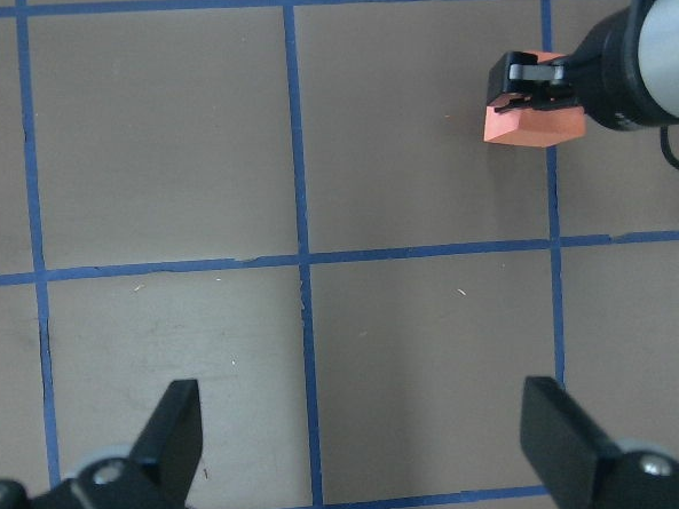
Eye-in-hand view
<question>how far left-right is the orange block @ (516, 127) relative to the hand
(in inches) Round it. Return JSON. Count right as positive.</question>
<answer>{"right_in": 5}</answer>
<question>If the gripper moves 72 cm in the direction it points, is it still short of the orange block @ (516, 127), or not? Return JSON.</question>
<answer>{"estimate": false}</answer>
